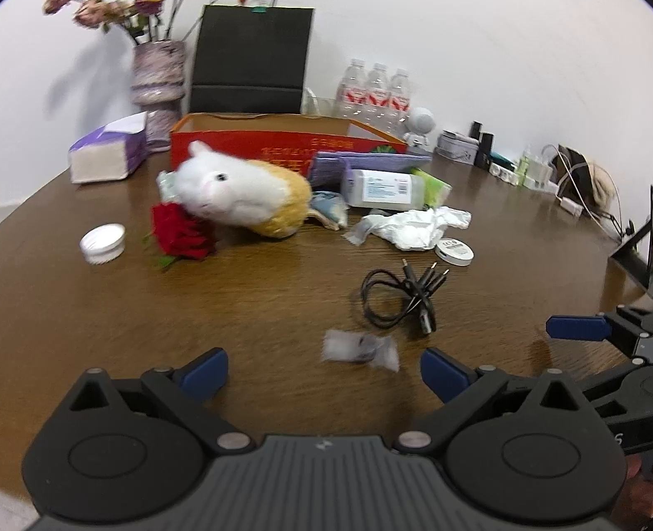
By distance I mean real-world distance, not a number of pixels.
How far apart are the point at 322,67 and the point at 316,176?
51.6 cm

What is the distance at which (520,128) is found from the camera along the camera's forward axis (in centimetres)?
86.3

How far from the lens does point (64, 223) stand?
0.25 m

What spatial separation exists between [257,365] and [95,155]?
397 mm

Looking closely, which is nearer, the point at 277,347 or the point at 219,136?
the point at 277,347

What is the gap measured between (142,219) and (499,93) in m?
1.04

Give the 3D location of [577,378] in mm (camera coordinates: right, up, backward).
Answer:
(194, -85, -168)

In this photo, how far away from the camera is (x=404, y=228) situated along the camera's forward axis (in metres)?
0.28

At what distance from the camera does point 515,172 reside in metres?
0.75

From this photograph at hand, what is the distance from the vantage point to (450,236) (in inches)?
13.17

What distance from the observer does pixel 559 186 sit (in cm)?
77.2

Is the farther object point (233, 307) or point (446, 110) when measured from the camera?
point (446, 110)

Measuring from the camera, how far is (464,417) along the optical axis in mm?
65

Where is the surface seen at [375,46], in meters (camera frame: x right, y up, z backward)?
(0.130, 0.582, -0.665)

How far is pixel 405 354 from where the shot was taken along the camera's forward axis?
0.587 ft

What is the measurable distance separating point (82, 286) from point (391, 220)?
0.28 m

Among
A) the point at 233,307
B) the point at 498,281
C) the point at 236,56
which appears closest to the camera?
the point at 233,307

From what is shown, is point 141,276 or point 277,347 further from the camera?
point 141,276

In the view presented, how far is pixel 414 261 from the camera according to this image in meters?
0.27

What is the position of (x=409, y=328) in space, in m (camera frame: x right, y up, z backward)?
(0.055, -0.041, -0.198)

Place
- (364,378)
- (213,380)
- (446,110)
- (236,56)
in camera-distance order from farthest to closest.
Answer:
1. (446,110)
2. (236,56)
3. (364,378)
4. (213,380)

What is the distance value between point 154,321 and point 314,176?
10.00 inches

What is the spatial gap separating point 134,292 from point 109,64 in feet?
2.51
